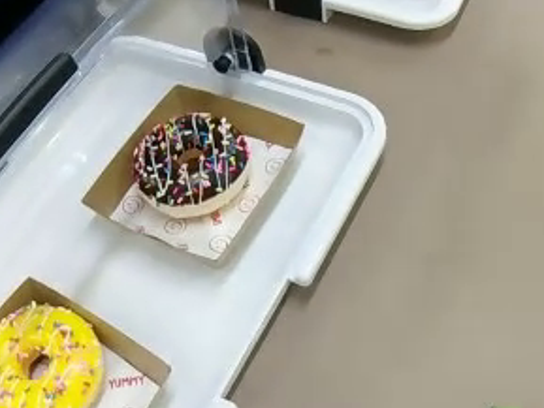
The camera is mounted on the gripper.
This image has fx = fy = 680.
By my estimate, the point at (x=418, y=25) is 61.7 cm from the camera.
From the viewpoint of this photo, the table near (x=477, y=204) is 53.0 cm away.
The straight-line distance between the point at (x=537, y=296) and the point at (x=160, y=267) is 28.7 cm.
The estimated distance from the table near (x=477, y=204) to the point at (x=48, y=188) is 36.4 cm.
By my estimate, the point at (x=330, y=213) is 50.7 cm from the camera.
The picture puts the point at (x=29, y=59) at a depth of 42.2 cm.
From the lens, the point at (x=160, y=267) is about 52.0 cm away.
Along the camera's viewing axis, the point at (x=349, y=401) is 45.0 cm out.
